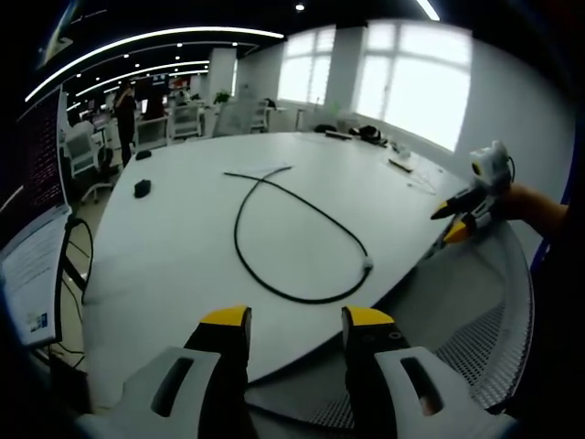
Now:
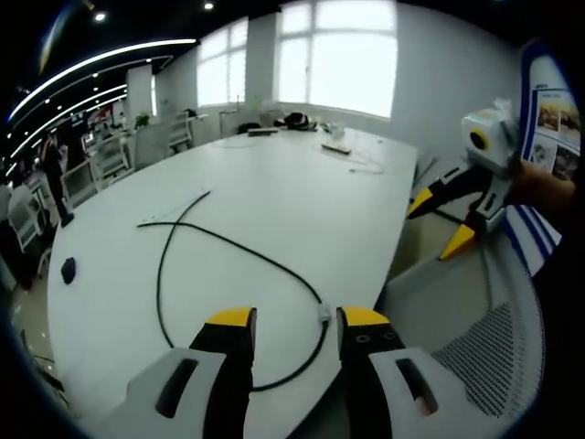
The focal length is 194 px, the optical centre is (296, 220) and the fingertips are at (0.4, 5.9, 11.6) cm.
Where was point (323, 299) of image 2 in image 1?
[369, 253]
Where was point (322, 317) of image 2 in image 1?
[366, 265]
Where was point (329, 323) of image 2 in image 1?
[371, 270]
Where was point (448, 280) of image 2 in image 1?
[462, 264]
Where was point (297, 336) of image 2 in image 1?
[340, 274]
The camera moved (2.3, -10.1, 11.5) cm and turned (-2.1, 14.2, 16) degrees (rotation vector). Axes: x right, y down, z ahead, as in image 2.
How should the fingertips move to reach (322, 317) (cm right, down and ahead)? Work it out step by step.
Same point in image 1: (366, 265)
Lens distortion: too large to triangulate
Depth by eye ≈ 27.2 cm
Right of the camera ≈ 4.0 cm
Down from the camera ≈ 15.0 cm
Offset = (right, down, depth) - fingertips = (4.0, 15.0, 27.2) - (0.4, 5.9, 11.6) = (3.6, 9.1, 15.6) cm
Between the fingers? no
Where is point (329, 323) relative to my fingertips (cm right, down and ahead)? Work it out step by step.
Same point in image 1: (371, 270)
Lens distortion: too large to triangulate
Depth by eye ≈ 27.5 cm
Right of the camera ≈ 5.4 cm
Down from the camera ≈ 16.3 cm
Offset = (right, down, depth) - fingertips = (5.4, 16.3, 27.5) - (0.4, 5.9, 11.6) = (5.0, 10.4, 15.9) cm
Between the fingers? no
